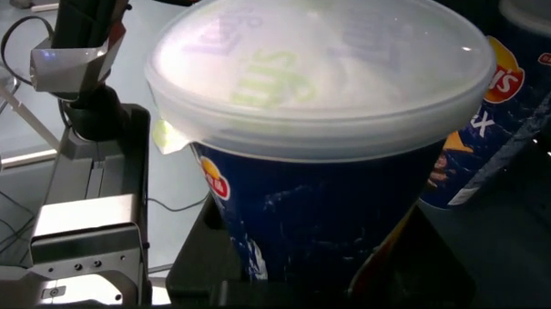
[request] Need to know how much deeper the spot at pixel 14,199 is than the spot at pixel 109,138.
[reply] Around 29.0in, I think.
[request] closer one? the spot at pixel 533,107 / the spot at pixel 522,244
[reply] Going with the spot at pixel 533,107.
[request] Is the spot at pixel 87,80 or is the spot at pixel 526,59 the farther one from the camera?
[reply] the spot at pixel 87,80
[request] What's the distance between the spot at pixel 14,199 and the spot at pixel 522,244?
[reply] Around 64.5in.
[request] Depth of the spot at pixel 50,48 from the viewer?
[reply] 14.9in, roughly.
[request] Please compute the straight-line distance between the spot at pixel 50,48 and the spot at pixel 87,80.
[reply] They're about 2.1in apart.
